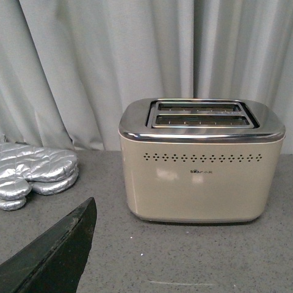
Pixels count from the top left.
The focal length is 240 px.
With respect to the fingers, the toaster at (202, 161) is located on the right.
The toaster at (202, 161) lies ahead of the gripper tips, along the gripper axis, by 21.7 centimeters.
